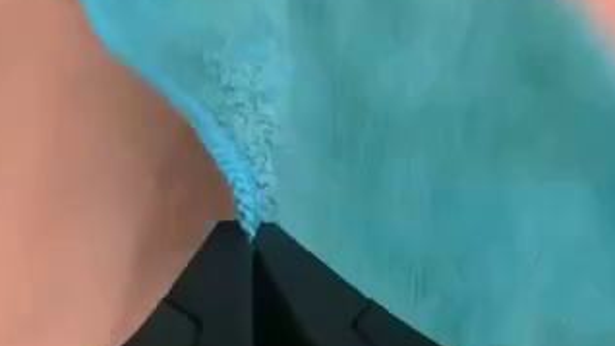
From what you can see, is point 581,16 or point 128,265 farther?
point 581,16

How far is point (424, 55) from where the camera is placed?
10.07 inches

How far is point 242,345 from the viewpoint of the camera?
0.216ft

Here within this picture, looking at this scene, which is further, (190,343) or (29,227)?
(29,227)

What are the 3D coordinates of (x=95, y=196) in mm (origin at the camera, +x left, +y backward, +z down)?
(80, -230, 9)

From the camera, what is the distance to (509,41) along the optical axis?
268 mm

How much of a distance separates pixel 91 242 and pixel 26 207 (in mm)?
29

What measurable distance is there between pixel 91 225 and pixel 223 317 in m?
0.170

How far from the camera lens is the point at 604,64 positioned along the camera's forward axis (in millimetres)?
272

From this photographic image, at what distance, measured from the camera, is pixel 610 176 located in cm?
25.3

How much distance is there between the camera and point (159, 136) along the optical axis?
0.242m

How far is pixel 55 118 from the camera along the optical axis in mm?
239

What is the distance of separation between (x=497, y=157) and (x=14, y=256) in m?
0.183

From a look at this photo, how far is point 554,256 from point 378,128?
75 millimetres

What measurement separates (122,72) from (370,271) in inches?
4.93

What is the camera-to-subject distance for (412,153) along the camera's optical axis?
241 millimetres

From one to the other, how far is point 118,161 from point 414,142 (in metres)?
0.112

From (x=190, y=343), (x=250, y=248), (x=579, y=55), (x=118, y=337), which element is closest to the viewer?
(x=190, y=343)

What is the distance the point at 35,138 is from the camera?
0.770 feet

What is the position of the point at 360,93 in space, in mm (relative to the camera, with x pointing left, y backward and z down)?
(-19, -241, -30)

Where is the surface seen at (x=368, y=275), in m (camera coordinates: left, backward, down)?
(-0.020, -0.223, 0.035)

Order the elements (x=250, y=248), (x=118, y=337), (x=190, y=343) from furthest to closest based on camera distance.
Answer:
(x=118, y=337), (x=250, y=248), (x=190, y=343)

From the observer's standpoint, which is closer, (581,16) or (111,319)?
(111,319)
